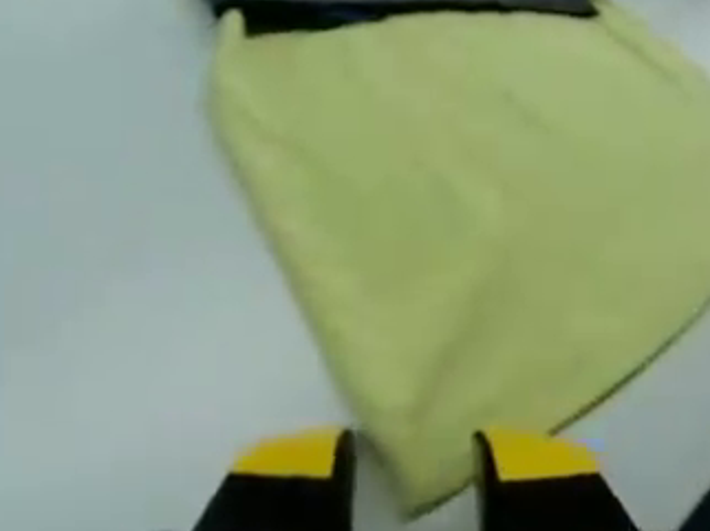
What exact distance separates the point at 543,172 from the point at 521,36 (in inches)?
5.11

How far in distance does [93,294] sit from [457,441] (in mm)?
128

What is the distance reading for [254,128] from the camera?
190mm

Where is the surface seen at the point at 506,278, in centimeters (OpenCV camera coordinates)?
(5.4, 0.5, 16.4)

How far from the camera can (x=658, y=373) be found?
0.15 m

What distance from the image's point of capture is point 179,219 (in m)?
0.17

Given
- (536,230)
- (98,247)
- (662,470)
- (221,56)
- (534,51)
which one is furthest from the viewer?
(534,51)

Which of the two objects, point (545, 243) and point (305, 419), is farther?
point (545, 243)

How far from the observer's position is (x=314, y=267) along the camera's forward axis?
6.25 inches

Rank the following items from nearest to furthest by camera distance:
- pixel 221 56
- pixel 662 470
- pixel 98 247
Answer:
pixel 662 470 → pixel 98 247 → pixel 221 56

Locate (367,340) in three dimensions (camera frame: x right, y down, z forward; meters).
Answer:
(0.004, 0.023, 0.147)

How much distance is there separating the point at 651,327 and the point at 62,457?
0.701ft

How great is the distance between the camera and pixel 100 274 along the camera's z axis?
0.15m

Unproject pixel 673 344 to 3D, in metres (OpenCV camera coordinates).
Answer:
(0.126, 0.034, 0.155)

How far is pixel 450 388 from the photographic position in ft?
0.46

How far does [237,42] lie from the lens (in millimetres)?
219

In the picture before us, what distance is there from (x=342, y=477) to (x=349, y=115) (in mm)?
154

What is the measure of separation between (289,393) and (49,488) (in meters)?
0.09

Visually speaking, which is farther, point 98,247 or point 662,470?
point 98,247

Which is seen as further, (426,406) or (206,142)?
(206,142)

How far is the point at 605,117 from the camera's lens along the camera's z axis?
0.744 feet

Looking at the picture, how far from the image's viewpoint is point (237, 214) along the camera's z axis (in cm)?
16.8

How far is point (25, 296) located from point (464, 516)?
0.535 ft
